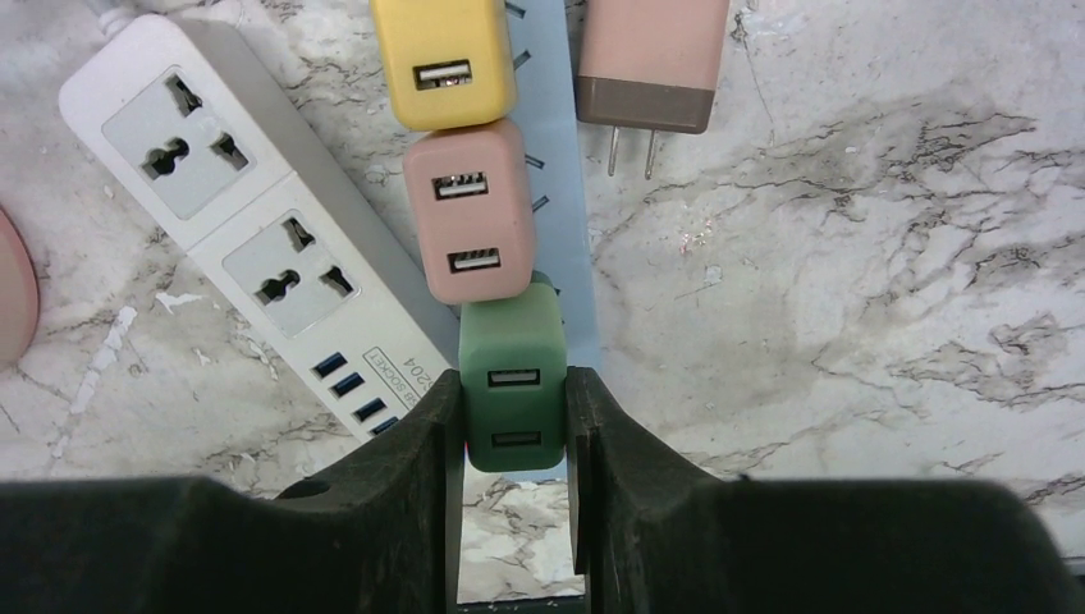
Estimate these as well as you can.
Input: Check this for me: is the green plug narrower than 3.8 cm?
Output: Yes.
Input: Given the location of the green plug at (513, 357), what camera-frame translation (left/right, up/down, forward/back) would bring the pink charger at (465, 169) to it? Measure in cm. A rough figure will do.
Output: 1 cm to the right; 4 cm down; 0 cm forward.
